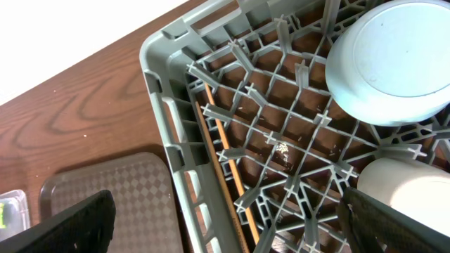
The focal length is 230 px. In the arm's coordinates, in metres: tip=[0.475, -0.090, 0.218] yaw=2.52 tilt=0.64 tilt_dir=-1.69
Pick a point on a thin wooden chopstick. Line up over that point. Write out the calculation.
Thin wooden chopstick: at (238, 182)
Spot straight below the gripper: (279, 172)
Gap right in the picture ~ -0.053 m
Gap up in the picture ~ -0.014 m
Picture right, in the arm's axes = (cos(yaw), sin(yaw)) = (cos(2.52), sin(2.52)) = (-0.813, 0.582)
Picture up, in the arm's axes = (-sin(yaw), cos(yaw)) = (-0.582, -0.813)
Move = gap right * picture right + gap up * picture up = -0.053 * (-0.813, 0.582) + (-0.014) * (-0.582, -0.813) = (0.051, -0.019) m
Goal = tip + move = (0.475, -0.090) + (0.051, -0.019) = (0.526, -0.109) m
Distance to move = sqrt(0.051**2 + (-0.019)**2) = 0.054 m
Already lined up (within 0.02 m)? 0.054 >= 0.02, so no
